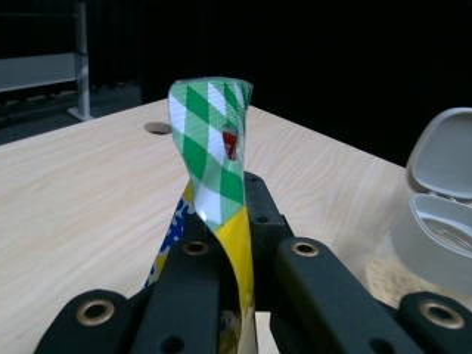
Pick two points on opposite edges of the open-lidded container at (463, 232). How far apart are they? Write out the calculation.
Actual span: about 14.1 cm
Edge pixels: (452, 109), (452, 289)
Apparent span = 289 - 109 = 180 px
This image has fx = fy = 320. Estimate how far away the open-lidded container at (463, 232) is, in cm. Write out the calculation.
Depth = focal length * actual span / apparent span = 320 * 14.1 / 180 = 25.1 cm
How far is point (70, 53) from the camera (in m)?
1.772
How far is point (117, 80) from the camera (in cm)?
254.3
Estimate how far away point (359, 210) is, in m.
0.429
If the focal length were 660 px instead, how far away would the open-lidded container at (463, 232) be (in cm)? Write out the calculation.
Depth = focal length * actual span / apparent span = 660 * 14.1 / 180 = 51.7 cm
